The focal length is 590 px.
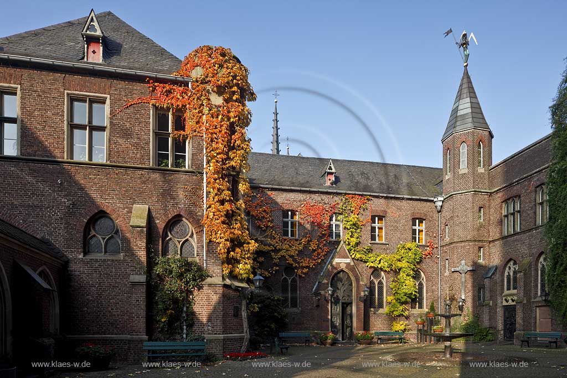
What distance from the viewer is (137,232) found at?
63.9 ft

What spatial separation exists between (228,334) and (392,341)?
14.2 m

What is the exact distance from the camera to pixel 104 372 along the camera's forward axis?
53.2 feet

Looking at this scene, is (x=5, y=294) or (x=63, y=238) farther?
(x=63, y=238)

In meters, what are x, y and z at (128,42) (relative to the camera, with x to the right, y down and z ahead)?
(-5.80, -5.50, 22.05)

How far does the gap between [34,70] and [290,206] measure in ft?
54.4

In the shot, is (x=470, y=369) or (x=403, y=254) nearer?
(x=470, y=369)

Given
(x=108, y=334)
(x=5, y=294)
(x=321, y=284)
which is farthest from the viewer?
(x=321, y=284)

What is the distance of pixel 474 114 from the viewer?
3231 centimetres

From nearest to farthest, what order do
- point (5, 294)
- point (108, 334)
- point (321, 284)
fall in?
1. point (5, 294)
2. point (108, 334)
3. point (321, 284)

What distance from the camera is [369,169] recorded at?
120 feet

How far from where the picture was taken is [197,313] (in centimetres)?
2008

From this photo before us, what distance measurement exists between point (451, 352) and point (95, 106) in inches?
580

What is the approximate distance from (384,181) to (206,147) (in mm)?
17216

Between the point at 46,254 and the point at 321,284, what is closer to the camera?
the point at 46,254

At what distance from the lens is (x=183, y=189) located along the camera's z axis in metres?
20.6

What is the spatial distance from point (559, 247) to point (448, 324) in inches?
292

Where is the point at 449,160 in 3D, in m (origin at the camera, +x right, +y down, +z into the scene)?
(9.42, -1.63, 33.41)

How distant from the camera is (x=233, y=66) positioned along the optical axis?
71.6ft

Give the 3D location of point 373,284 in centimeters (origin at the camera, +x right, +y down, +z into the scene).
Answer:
(511, 541, 3344)

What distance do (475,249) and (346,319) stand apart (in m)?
7.80

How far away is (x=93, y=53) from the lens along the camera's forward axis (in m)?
20.4

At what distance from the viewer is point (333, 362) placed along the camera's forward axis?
1916 cm
